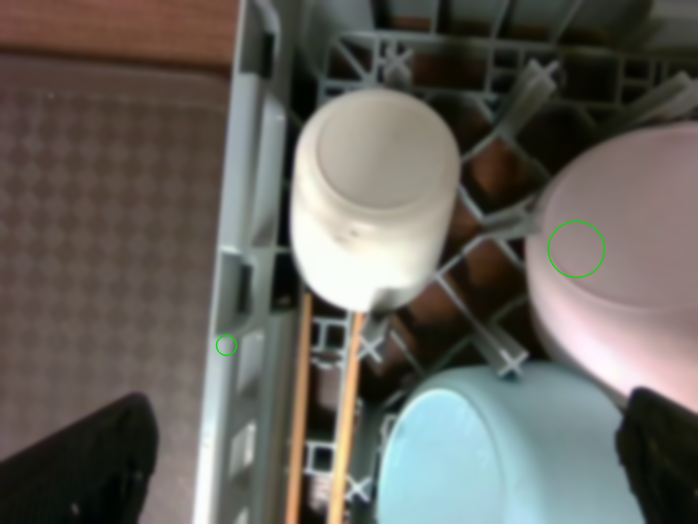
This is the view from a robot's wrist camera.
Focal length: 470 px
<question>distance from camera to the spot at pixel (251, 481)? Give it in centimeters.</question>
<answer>The camera is 21.5 cm from the spot at pixel (251, 481).</answer>
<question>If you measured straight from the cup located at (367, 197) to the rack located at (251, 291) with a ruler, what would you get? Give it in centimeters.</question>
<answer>It's about 6.8 cm.</answer>
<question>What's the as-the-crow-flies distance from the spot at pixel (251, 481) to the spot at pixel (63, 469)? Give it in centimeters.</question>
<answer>Just about 15.8 cm.</answer>
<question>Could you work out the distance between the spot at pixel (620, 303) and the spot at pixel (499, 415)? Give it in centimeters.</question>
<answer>About 5.7 cm, straight-line.</answer>
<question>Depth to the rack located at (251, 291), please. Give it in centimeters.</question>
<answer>It's roughly 19.4 cm from the lens.</answer>
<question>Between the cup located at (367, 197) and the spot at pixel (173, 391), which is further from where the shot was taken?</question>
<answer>Probably the spot at pixel (173, 391).</answer>
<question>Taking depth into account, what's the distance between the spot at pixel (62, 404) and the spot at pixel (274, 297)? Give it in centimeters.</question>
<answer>It comes to 16.7 cm.</answer>
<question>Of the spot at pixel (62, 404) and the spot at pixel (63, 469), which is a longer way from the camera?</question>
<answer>The spot at pixel (62, 404) is deeper.</answer>
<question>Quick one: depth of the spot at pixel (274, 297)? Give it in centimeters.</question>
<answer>Looks like 22.1 cm.</answer>
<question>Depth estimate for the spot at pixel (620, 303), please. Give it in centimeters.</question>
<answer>Maybe 15.6 cm.</answer>
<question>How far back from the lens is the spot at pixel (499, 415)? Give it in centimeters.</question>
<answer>Its depth is about 15.7 cm.</answer>
